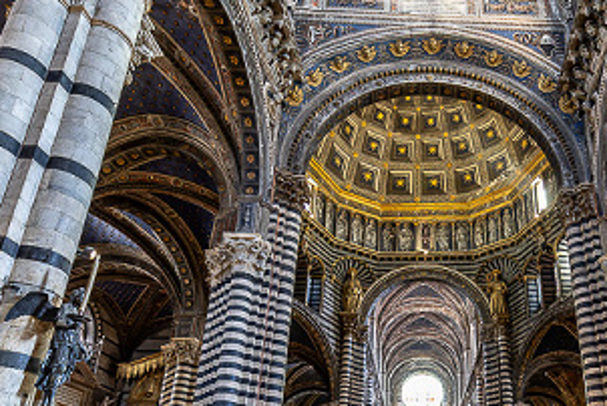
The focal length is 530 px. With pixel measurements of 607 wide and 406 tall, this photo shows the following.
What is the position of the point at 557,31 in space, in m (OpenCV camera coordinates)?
(7.17, -4.72, 14.74)

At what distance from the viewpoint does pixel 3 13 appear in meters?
12.7

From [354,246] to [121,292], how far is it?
1057 cm

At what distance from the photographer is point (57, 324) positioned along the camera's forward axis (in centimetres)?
462

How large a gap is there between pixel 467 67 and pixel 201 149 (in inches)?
281

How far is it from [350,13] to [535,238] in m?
10.0

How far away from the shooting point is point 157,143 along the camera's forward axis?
49.0ft

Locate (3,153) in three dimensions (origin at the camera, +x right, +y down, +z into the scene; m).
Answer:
(-2.32, -0.30, 5.22)

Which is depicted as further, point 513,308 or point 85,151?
point 513,308

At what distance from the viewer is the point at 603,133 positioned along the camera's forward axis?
11330mm

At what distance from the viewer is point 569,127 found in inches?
502

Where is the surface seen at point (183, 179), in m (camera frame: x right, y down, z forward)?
(-2.95, -0.41, 16.00)

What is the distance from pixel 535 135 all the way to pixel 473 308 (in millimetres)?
12494

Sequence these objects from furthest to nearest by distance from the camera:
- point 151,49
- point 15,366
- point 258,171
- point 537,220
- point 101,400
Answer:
point 101,400, point 537,220, point 258,171, point 151,49, point 15,366

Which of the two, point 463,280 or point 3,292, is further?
point 463,280

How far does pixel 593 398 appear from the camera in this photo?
9.25 m

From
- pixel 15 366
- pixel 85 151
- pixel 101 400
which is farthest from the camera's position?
pixel 101 400

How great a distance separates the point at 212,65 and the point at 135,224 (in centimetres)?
820

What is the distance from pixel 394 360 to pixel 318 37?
27.0 meters

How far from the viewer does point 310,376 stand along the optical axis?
2439 cm

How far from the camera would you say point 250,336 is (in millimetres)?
10698

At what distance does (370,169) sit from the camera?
78.1 feet

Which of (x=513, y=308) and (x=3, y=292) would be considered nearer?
(x=3, y=292)
